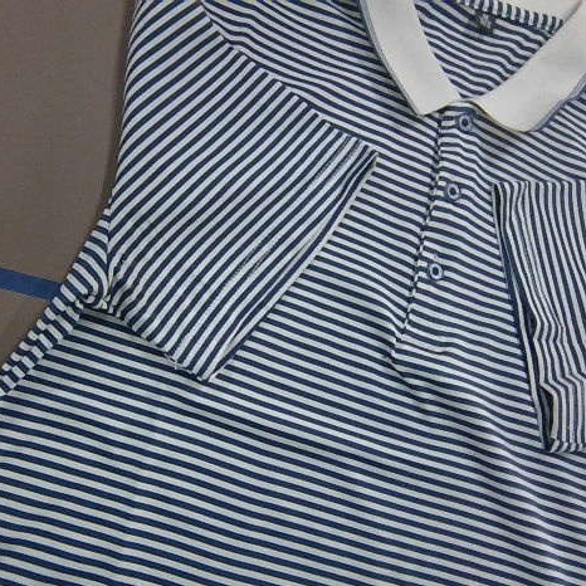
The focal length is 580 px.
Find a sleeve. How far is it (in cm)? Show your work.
Location: (557, 226)
Edges: (555, 181), (555, 450)
Size in the image = 450 - 181 = 269 px
Real size ≈ 17.0 cm
Depth = focal length · real size / size in the image = 580 · 17.0 / 269 = 36.7 cm
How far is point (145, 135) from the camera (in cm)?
31.4
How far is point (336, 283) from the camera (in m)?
0.331
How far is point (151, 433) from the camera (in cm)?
29.5
